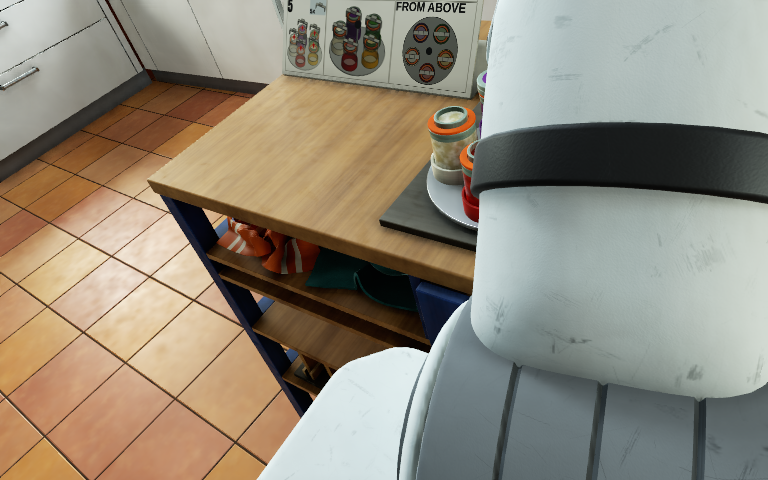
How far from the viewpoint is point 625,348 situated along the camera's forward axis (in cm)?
13.6

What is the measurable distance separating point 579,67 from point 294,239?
2.717 ft

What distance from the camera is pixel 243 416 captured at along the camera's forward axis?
160.9 centimetres

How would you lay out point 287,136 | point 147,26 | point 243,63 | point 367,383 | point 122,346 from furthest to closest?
point 147,26, point 243,63, point 122,346, point 287,136, point 367,383

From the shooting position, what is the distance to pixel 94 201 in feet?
8.912

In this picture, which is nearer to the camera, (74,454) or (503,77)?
(503,77)

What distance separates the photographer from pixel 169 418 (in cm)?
166.2

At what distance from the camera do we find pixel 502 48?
15.3 centimetres

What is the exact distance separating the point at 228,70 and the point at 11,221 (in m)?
1.358

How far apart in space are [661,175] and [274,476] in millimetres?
343

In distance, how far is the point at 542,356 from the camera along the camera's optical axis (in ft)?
0.486

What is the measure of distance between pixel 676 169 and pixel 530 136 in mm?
35

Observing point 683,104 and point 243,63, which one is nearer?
point 683,104

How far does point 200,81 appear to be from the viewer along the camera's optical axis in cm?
343.0

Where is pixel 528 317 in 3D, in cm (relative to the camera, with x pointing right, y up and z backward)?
(3.8, -2.0, -14.5)

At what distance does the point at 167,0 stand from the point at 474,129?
2911mm

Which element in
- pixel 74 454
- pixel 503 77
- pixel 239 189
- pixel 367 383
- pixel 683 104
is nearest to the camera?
pixel 683 104

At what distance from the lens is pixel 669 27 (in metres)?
0.125

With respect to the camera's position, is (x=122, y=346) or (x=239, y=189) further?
(x=122, y=346)

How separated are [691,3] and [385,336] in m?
0.750

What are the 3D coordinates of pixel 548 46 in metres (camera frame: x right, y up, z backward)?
(0.041, 0.049, -0.139)

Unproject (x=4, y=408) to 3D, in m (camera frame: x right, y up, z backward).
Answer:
(-1.270, -0.564, -1.842)

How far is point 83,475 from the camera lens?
5.199 feet
